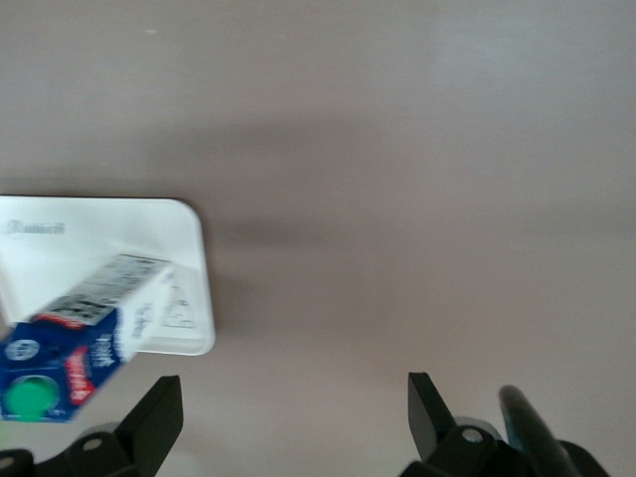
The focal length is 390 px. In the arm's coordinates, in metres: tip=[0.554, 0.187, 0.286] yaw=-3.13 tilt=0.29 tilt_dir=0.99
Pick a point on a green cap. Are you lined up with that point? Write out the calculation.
Green cap: at (30, 397)
Going straight down, the gripper lands at: (350, 203)
Offset right in the picture ≈ -0.238 m
Offset up in the picture ≈ -0.112 m
Picture right, in the arm's axes = (cos(yaw), sin(yaw)) = (cos(-3.13), sin(-3.13)) = (-1.000, -0.012)
Picture up, in the arm's axes = (-sin(yaw), cos(yaw)) = (0.012, -1.000)
Move = offset right · picture right + offset up · picture up = -0.238 · (-1.000, -0.012) + (-0.112) · (0.012, -1.000) = (0.237, 0.115) m
New position = tip + move = (0.554, 0.187) + (0.237, 0.115) = (0.791, 0.302) m
Distance to move = √(0.237² + 0.115²) = 0.263 m
Lined up (within 0.02 m)? 0.263 ≥ 0.02, so no
